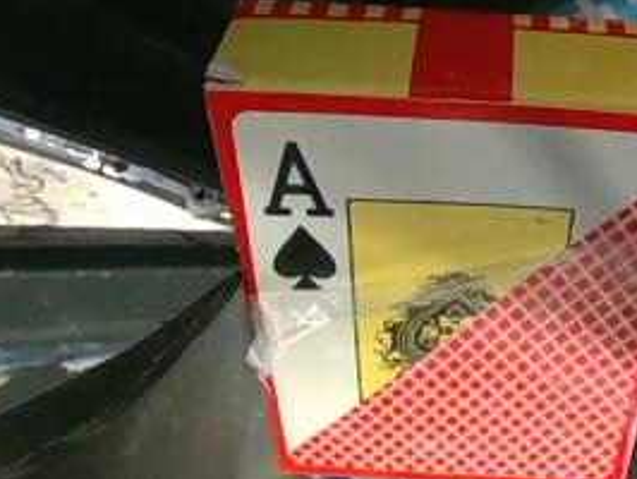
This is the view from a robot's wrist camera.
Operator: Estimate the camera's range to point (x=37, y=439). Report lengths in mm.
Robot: 85 mm
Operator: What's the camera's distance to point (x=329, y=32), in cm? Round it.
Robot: 12 cm
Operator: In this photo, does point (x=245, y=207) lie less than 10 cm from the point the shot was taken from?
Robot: no
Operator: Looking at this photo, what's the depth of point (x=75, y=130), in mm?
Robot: 154 mm
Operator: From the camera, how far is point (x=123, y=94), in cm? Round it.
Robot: 16 cm
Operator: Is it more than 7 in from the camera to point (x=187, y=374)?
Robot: no
